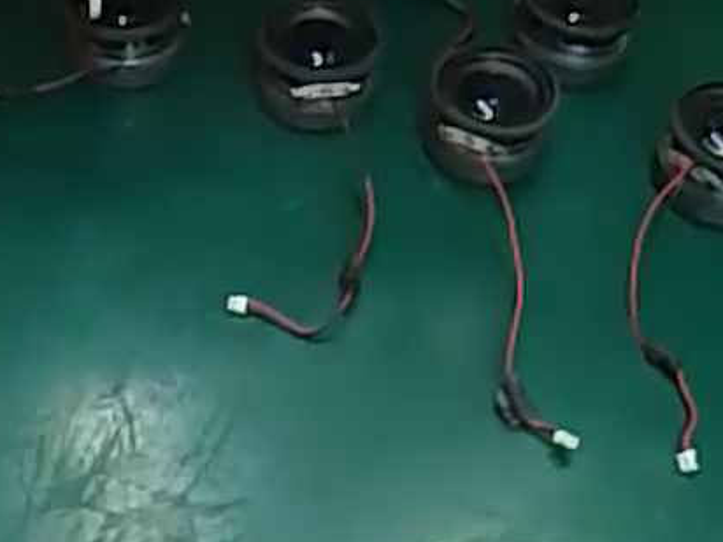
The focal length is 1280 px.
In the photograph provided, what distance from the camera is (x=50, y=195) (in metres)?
0.376

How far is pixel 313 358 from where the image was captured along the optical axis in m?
0.353

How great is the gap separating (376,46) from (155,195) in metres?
0.082

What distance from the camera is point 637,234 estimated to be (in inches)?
14.70

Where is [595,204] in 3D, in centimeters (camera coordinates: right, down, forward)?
(7.1, -2.0, 39.3)

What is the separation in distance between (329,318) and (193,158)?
6.9 cm

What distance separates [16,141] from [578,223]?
171mm

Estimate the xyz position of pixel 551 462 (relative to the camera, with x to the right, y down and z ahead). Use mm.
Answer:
(49, 50, 336)

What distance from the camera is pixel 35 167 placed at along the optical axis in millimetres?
380

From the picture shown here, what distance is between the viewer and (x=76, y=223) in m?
0.371

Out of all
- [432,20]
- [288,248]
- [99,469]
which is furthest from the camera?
[432,20]

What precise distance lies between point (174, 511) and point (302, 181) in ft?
0.370

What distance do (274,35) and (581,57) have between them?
0.322 ft

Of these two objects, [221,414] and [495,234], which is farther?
[495,234]

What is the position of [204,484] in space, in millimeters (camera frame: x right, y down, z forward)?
(-40, 54, 324)

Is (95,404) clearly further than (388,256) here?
No

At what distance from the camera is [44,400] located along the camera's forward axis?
33.6 centimetres

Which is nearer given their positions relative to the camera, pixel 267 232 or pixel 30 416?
pixel 30 416

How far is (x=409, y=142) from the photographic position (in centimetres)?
39.8

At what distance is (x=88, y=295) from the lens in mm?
356

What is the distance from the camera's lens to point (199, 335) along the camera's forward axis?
13.82 inches

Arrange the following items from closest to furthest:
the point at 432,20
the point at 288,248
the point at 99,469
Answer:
the point at 99,469, the point at 288,248, the point at 432,20

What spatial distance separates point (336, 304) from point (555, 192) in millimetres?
81
